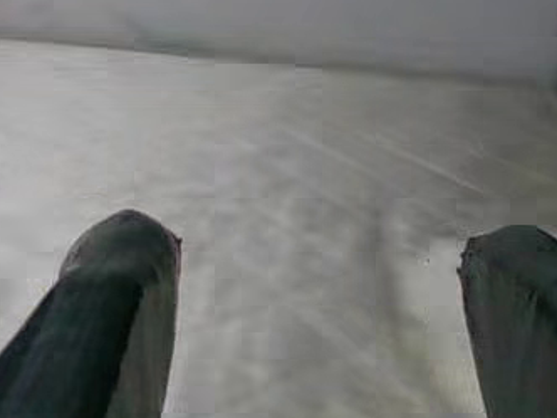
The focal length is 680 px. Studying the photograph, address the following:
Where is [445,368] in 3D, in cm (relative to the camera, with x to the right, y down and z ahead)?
(11.9, 11.4, 48.8)

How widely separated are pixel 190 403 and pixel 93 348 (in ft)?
1.76

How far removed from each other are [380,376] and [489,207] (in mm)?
358

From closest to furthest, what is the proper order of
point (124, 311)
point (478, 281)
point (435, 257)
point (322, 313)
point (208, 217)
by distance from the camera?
point (124, 311) < point (478, 281) < point (435, 257) < point (322, 313) < point (208, 217)

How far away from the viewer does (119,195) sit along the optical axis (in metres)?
0.86

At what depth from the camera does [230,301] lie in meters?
0.69

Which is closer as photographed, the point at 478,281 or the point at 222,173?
the point at 478,281

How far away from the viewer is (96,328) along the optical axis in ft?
0.22

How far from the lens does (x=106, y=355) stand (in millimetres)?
64

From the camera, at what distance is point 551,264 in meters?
0.08

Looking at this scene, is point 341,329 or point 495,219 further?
point 495,219

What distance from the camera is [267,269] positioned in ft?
2.45

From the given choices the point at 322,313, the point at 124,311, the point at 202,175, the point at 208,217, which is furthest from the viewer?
the point at 202,175

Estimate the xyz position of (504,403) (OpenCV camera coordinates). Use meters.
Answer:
(0.029, 0.025, 0.089)

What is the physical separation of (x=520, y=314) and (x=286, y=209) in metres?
0.78

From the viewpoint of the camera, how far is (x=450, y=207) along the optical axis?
2.892ft

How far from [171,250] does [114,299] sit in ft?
0.08

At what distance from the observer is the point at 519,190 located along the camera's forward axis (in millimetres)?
923

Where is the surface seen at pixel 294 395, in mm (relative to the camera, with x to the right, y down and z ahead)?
(13, 161, 590)

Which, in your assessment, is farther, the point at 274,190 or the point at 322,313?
the point at 274,190

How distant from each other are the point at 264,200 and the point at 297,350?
27.3 cm

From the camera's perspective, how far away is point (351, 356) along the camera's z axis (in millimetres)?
636

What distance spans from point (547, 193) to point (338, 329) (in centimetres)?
41.9
